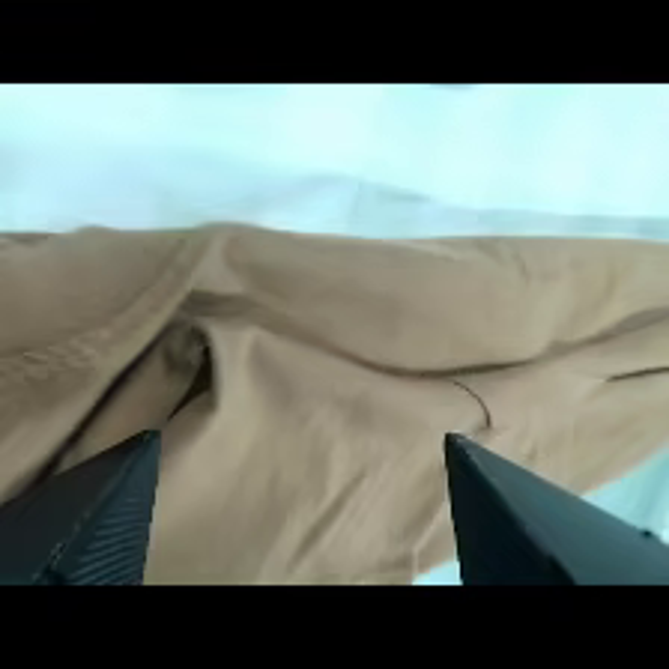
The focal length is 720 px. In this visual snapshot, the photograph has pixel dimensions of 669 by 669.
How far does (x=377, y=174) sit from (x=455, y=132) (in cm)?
4.5

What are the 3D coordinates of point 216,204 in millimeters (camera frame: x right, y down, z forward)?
(-30, -45, 226)

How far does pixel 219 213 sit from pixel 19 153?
65 mm

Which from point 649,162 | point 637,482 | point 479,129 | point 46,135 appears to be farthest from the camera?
point 637,482

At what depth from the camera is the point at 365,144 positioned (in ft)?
0.848

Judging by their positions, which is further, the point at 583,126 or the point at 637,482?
the point at 637,482

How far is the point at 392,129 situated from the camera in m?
0.265

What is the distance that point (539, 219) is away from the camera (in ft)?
1.143

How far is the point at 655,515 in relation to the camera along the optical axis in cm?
61.5

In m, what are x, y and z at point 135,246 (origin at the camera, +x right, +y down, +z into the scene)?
(-0.052, -0.029, 0.211)

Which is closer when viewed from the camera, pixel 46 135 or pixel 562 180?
pixel 46 135

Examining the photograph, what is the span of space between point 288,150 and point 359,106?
3.4 cm

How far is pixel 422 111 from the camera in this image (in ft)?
0.894

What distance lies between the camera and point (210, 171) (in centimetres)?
22.0

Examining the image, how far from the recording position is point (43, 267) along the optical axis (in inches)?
7.68

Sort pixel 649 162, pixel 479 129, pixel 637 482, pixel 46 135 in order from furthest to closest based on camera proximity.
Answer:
pixel 637 482
pixel 649 162
pixel 479 129
pixel 46 135

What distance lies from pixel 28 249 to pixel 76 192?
0.066 feet

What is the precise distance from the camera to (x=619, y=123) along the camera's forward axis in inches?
14.54

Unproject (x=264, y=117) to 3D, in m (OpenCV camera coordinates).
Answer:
(-0.015, -0.072, 0.226)

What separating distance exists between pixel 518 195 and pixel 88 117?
0.209 meters

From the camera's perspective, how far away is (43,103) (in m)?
0.181

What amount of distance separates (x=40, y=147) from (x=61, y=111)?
1.1 cm

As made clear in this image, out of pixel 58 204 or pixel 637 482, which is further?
pixel 637 482
